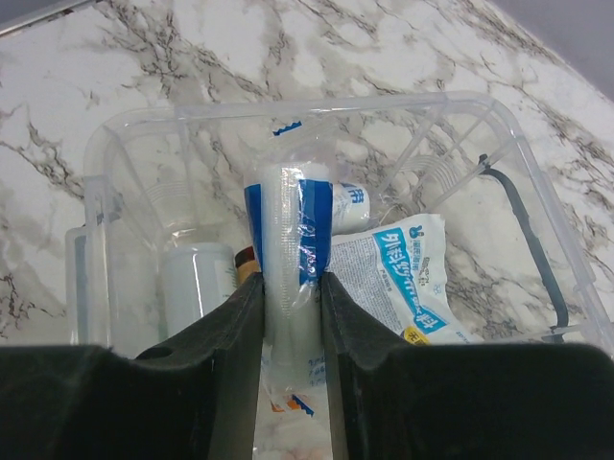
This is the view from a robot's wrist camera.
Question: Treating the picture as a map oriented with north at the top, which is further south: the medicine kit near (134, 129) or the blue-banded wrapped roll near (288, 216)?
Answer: the blue-banded wrapped roll

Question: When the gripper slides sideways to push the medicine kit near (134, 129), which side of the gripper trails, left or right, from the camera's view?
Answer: right

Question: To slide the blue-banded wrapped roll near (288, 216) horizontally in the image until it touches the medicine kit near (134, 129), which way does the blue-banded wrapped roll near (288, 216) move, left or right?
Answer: left

